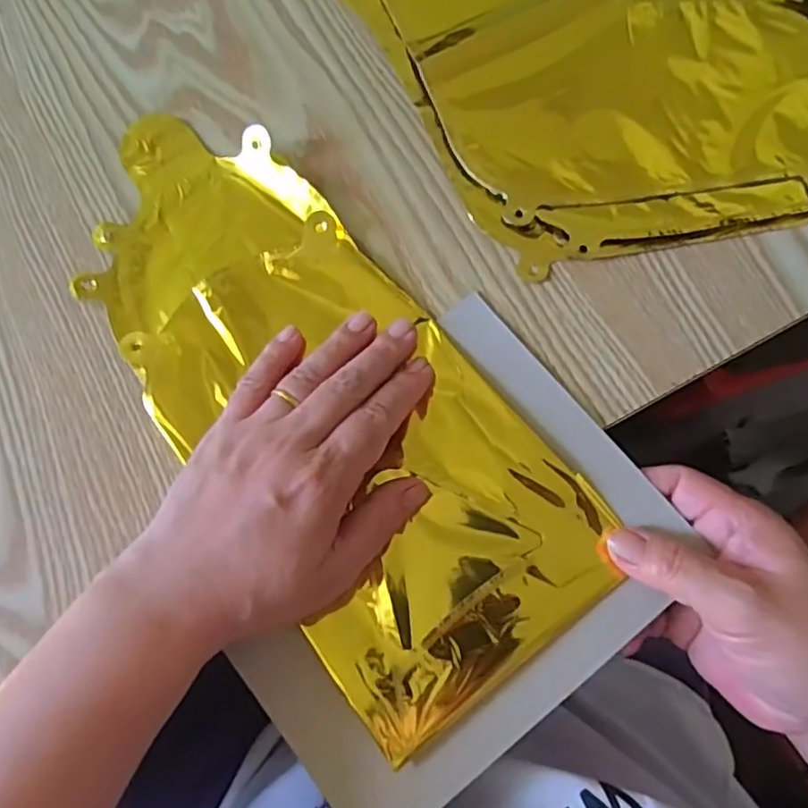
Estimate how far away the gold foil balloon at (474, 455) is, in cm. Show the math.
Edge pixels: (120, 142), (537, 654)
Physical span ≈ 31.3 cm
Span in the image = sqrt((537 - 120)^2 + (654 - 142)^2) = 660 px
Focal length ≈ 640 px
Depth = focal length * physical span / span in the image = 640 * 31.3 / 660 = 30.4 cm
